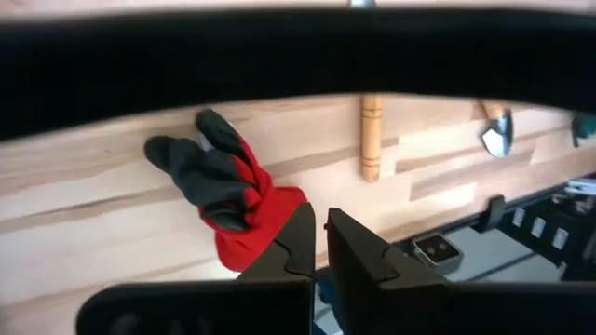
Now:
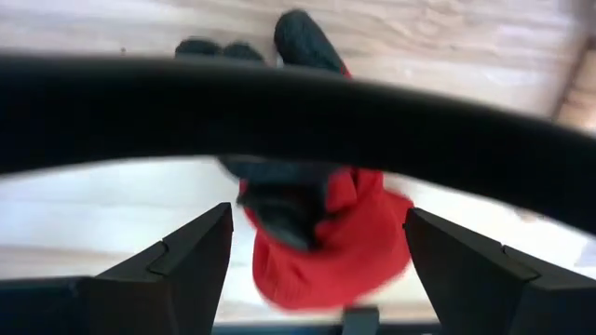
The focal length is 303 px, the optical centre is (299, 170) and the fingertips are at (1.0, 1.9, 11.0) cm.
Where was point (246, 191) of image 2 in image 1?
[202, 210]
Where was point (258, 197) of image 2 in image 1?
[210, 211]
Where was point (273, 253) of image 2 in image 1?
[226, 239]
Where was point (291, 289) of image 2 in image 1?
[242, 255]
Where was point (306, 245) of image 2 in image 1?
[242, 228]
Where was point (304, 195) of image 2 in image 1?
[235, 203]
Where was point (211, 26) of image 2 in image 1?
[158, 126]
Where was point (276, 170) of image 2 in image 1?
[216, 197]
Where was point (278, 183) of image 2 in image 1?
[219, 203]
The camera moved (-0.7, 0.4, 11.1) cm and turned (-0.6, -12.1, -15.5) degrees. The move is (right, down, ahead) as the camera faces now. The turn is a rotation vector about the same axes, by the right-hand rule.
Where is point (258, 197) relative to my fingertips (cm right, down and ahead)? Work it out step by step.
In image 1: (210, 211)
Lens distortion: small
Corrected for the turn = (210, 211) rotated by (0.6, 12.1, 15.5) degrees = (269, 190)
Shift in x = 269 - 258 = 11 px
Pixels from centre = 269 - 299 = -30 px
Depth = (focal length · move right - pixels from centre · move ahead) / shift = (303 · (-0.7) - (-30) · 11.1) / 11 = (-212.1 - (-333)) / 11 = 120.9 / 11 = 11.0 cm
Right of the camera = (x - centre x) · depth / focal length = (258 - 299) · 11.0 / 303 = -1.5 cm
Down from the camera = (y - centre y) · depth / focal length = (197 - 170) · 11.0 / 303 = 1.0 cm
Offset = (right, down, depth) - fingertips = (-1.5, 1.0, 11.0) - (1.0, 1.9, 11.0) = (-2.5, -0.9, 0.0) cm
Would the fingertips close on that exact spot? maybe
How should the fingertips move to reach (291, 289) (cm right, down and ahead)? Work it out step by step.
In image 1: (242, 255)
Lens distortion: small
Corrected for the turn = (242, 255) rotated by (0.6, 12.1, 15.5) degrees = (286, 240)
Shift in y = 240 - 289 = -49 px
Pixels from centre = 240 - 170 = 70 px
Depth = (focal length · move down - pixels from centre · move ahead) / shift = (303 · 0.4 - 70 · 11.1) / (-49) = (121.2 - 777) / (-49) = -655.8 / (-49) = 13.4 cm
Right of the camera = (x - centre x) · depth / focal length = (291 - 299) · 13.4 / 303 = -0.4 cm
Down from the camera = (y - centre y) · depth / focal length = (289 - 170) · 13.4 / 303 = 5.3 cm
Offset = (right, down, depth) - fingertips = (-0.4, 5.3, 13.4) - (1.0, 1.9, 11.0) = (-1.4, 3.4, 2.4) cm
Would the fingertips close on that exact spot? no
